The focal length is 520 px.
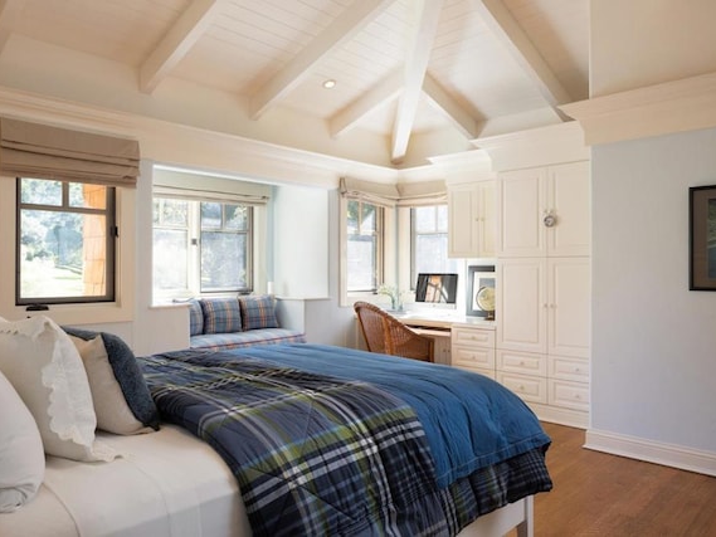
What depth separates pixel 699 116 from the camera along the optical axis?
3.23 meters

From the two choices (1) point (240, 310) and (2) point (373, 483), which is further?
(1) point (240, 310)

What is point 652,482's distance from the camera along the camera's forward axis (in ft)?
10.1

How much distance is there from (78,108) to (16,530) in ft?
11.0

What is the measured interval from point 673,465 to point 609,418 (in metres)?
0.45

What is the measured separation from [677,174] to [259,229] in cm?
423

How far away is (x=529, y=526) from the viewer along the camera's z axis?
2278 millimetres

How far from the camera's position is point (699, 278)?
10.6ft

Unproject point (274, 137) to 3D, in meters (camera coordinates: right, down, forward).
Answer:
(-0.79, -1.25, 4.96)

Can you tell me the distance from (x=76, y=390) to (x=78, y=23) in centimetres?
318

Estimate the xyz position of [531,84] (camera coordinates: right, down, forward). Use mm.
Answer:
(1600, -1692, 4791)

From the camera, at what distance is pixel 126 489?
1.17m

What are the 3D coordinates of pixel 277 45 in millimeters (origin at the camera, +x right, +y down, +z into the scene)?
(-657, -1817, 4241)

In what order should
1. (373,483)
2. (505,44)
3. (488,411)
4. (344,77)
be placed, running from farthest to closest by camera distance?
1. (344,77)
2. (505,44)
3. (488,411)
4. (373,483)

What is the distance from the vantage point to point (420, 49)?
4161mm

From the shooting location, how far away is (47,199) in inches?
143

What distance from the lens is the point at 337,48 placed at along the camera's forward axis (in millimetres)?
4121

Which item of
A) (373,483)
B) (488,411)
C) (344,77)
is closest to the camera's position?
(373,483)

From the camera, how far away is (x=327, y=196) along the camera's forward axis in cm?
554

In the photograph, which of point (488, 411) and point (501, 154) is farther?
point (501, 154)

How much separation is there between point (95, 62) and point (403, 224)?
366 centimetres

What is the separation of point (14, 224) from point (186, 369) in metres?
2.10
